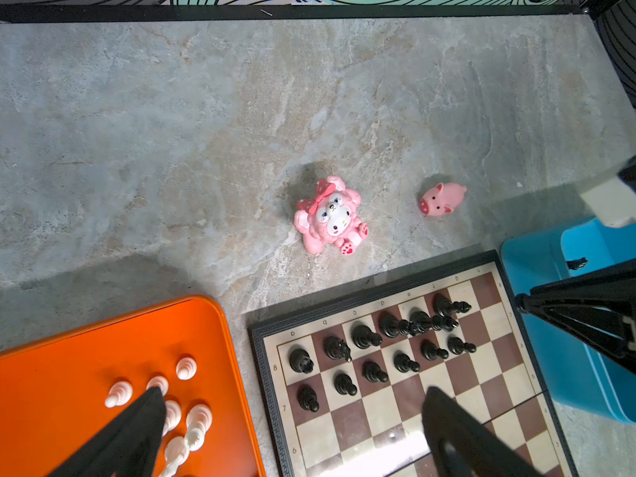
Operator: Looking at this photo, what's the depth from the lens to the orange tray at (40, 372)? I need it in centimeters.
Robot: About 17.8 centimeters
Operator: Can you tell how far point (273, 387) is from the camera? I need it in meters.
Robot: About 0.216 meters
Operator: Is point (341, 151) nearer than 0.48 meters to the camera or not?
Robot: Yes
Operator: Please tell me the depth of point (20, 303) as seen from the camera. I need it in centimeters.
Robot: About 18.5 centimeters
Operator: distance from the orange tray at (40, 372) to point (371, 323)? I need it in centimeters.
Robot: About 26.8 centimeters
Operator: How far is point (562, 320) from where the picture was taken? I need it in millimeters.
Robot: About 242 millimeters
